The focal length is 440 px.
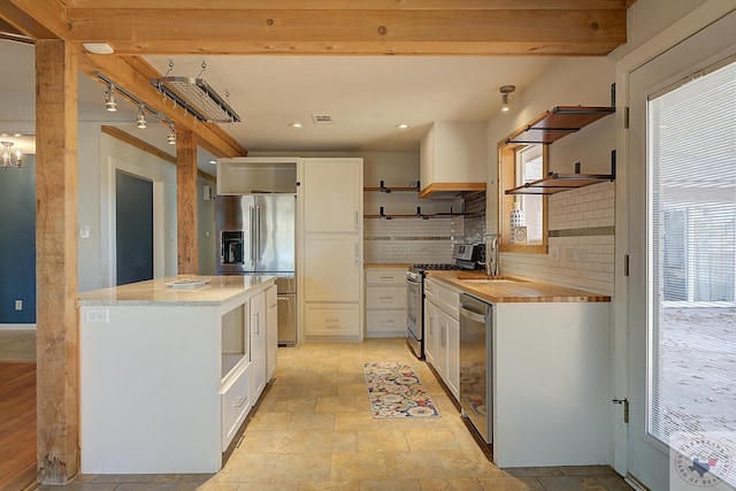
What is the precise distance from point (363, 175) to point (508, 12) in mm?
3611

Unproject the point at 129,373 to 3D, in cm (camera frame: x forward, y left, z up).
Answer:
(223, 121, -65)

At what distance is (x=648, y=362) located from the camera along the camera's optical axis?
207 cm

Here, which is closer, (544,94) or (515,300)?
(515,300)

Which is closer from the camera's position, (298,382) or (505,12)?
(505,12)

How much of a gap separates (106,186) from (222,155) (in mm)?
1262

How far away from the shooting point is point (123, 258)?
6238 millimetres

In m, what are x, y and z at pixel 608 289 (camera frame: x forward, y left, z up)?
(2.32, -1.27, -0.23)

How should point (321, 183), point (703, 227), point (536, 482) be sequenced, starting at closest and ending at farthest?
point (703, 227) < point (536, 482) < point (321, 183)

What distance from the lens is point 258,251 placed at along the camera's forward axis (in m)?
5.08

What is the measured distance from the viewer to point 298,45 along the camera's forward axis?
2.26 meters

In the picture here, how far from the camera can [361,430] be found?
2742 mm

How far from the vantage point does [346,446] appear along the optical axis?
99.6 inches

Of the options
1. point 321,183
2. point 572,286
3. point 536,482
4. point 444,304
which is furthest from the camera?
point 321,183

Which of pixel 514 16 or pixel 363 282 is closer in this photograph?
pixel 514 16

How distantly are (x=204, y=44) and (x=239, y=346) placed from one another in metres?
1.82

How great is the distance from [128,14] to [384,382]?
3.05 metres

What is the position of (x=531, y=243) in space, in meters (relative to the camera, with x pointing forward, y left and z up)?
(3.50, -1.30, 0.02)

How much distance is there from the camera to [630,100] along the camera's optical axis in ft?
7.14

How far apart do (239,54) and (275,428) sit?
222 centimetres

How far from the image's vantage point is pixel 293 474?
2236mm

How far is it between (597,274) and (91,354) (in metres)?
2.71

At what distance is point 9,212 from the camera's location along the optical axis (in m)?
5.66
